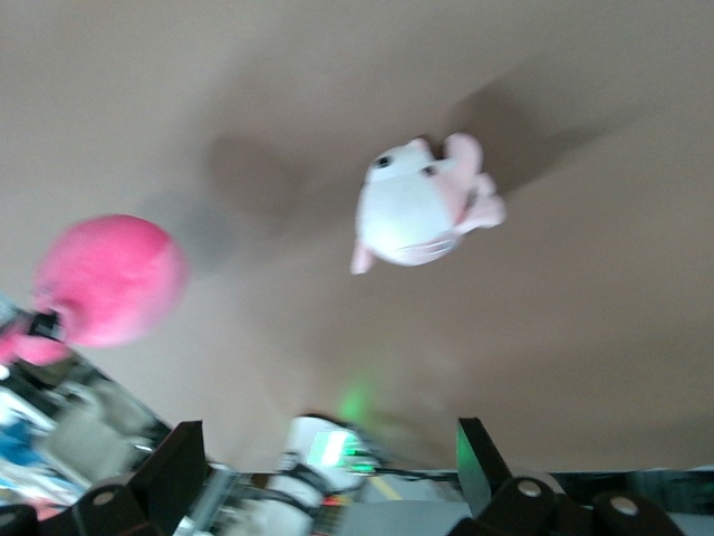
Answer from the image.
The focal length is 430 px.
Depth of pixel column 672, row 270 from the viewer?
49.8 cm
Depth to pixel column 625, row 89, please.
40.3 cm
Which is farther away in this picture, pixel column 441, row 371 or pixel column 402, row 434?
pixel column 402, row 434
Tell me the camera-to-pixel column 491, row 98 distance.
44.8 cm
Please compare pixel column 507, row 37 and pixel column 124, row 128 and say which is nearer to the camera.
pixel column 507, row 37
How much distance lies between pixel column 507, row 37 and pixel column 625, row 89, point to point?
12.2 cm
